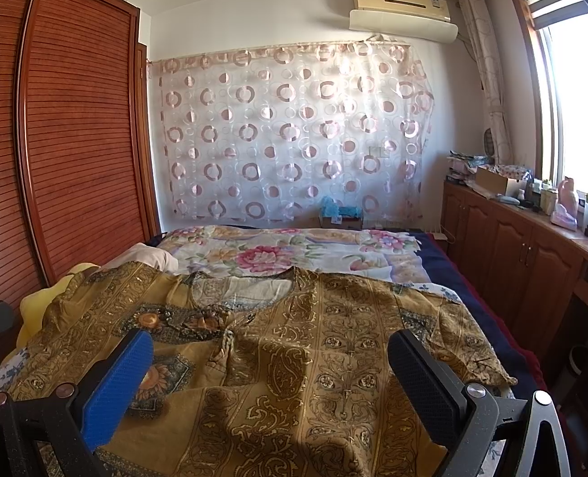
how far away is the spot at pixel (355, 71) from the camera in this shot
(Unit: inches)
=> Approximately 69 inches.
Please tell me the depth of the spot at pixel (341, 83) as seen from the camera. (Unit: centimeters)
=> Around 179 centimeters.
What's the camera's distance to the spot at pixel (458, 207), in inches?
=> I'd estimate 69 inches.
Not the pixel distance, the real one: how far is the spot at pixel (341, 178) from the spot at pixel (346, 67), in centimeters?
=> It's about 85 centimeters.
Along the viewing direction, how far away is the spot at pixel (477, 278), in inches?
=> I'd say 58 inches.
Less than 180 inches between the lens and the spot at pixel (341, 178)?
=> Yep
